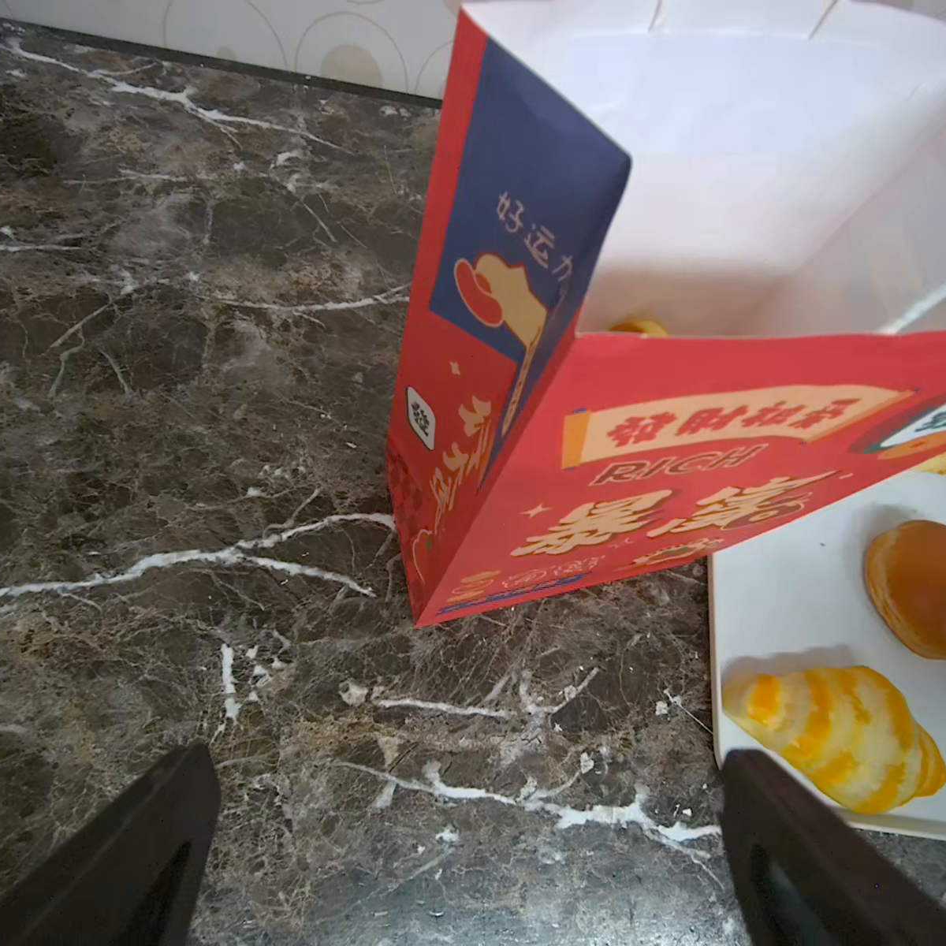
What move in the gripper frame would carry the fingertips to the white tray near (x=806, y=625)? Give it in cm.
right by 25.3 centimetres, then down by 18.5 centimetres, then forward by 24.0 centimetres

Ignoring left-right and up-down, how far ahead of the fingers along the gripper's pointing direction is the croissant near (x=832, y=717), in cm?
about 16.7 centimetres

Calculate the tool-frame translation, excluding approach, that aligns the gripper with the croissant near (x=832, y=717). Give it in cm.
right by 22.9 centimetres, then down by 19.0 centimetres

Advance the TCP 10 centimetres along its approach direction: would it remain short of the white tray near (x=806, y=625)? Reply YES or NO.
YES

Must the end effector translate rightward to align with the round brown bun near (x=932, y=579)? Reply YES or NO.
YES

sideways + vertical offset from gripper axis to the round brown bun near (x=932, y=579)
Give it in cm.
right by 33.5 centimetres, then down by 14.8 centimetres

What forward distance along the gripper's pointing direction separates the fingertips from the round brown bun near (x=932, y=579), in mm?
about 243 millimetres

